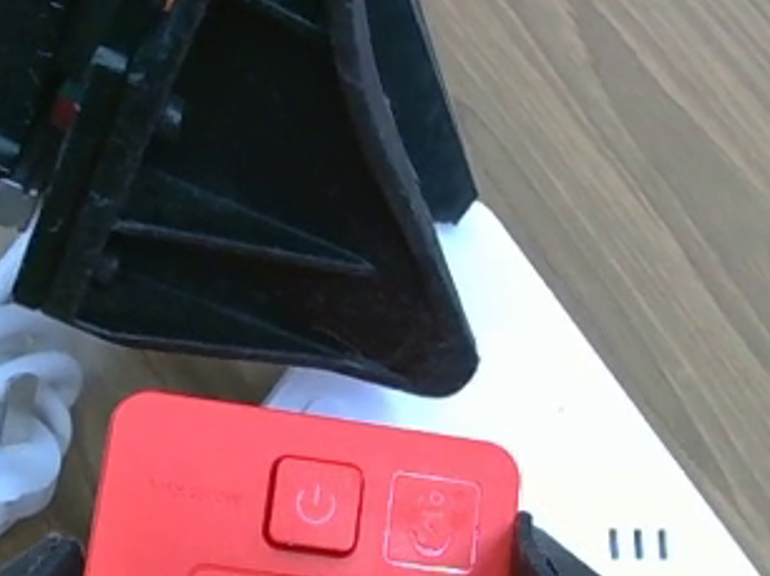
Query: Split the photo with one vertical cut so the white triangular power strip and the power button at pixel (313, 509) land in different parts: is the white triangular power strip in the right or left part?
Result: right
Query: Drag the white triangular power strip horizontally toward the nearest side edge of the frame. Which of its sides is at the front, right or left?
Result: right
